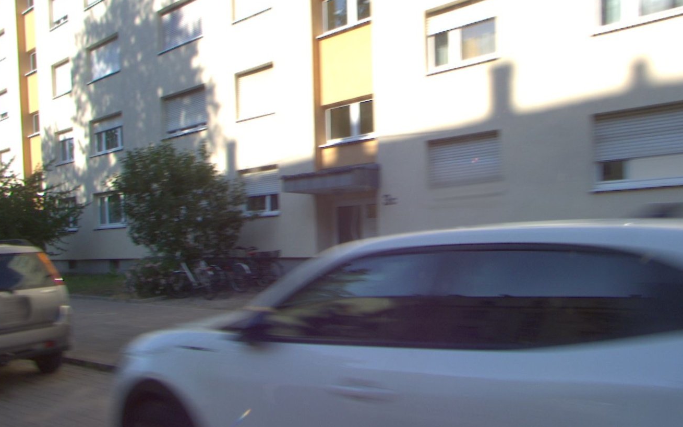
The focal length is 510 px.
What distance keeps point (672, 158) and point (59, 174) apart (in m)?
22.9

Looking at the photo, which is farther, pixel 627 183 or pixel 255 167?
pixel 255 167

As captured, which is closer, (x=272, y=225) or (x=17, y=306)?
(x=17, y=306)

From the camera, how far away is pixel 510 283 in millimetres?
1806

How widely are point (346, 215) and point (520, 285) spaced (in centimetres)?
1291

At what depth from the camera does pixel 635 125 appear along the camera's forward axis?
908 centimetres

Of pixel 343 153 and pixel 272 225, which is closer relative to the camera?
pixel 343 153

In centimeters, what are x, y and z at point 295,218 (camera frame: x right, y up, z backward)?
(-124, -14, -1409)

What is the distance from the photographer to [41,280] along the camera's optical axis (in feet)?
19.4

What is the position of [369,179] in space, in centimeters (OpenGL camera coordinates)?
(66, 76, -1200)

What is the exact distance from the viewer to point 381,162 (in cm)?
1229

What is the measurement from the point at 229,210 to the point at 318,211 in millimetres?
2363

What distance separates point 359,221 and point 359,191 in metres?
1.98

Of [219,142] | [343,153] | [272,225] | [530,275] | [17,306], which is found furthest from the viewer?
[219,142]

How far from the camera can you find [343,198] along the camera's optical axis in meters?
13.6

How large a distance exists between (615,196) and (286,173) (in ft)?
27.5

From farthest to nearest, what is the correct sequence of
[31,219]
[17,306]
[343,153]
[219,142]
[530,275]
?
1. [31,219]
2. [219,142]
3. [343,153]
4. [17,306]
5. [530,275]

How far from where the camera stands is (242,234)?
50.6 feet

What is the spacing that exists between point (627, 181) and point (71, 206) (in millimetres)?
21579

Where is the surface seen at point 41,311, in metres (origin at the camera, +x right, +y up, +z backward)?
(-3.32, -1.05, -5.79)

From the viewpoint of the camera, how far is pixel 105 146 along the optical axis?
20963 millimetres

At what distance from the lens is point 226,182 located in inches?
542

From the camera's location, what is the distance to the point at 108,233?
20369 mm
